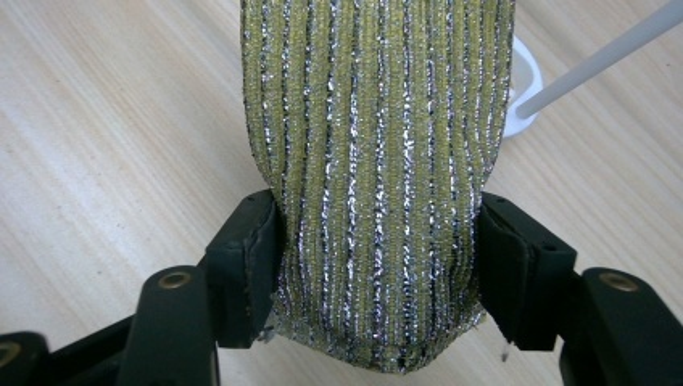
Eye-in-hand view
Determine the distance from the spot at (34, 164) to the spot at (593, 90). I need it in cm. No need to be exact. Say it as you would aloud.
Thirty-one centimetres
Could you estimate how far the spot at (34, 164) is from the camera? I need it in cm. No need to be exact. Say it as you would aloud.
Sixteen centimetres
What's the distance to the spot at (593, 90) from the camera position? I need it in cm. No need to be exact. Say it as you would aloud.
Twenty-one centimetres
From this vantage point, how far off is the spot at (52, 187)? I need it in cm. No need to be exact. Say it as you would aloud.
Sixteen centimetres
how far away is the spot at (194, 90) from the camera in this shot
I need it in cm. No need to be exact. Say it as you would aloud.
Eighteen centimetres
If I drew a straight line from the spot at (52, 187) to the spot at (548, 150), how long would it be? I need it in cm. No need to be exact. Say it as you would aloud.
Twenty-six centimetres
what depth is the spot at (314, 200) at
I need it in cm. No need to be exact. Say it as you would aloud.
Eight centimetres
